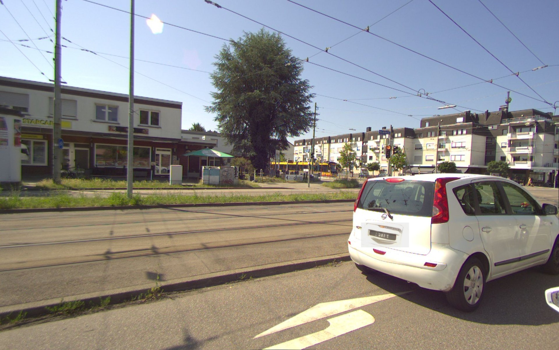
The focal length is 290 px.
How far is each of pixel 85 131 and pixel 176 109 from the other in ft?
24.4

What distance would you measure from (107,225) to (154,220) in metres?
1.11

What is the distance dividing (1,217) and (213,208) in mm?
5513

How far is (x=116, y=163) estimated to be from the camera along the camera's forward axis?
26001 mm

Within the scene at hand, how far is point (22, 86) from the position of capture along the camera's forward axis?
826 inches

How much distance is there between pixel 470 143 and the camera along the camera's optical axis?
62076mm

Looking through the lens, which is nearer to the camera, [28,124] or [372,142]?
[28,124]

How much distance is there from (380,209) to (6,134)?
2025 centimetres

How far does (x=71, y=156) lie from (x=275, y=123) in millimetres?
21790

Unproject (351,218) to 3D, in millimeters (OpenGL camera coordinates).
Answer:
(1035, -585, -4232)

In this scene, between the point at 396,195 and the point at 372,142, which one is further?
the point at 372,142

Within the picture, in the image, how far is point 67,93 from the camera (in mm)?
22319

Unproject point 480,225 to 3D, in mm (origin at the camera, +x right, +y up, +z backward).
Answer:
(2354, -554, -3398)

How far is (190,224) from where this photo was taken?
7177 mm

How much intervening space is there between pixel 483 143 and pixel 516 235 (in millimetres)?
74472

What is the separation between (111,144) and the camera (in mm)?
29852

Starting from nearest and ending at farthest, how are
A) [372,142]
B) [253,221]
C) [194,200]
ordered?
[253,221]
[194,200]
[372,142]

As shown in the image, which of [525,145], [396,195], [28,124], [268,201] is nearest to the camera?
[396,195]

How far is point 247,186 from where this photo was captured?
22893mm

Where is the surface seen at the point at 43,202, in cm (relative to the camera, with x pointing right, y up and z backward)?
(-710, -73, -855)

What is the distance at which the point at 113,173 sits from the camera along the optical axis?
25.6 metres

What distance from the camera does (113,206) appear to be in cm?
915

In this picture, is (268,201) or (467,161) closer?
(268,201)
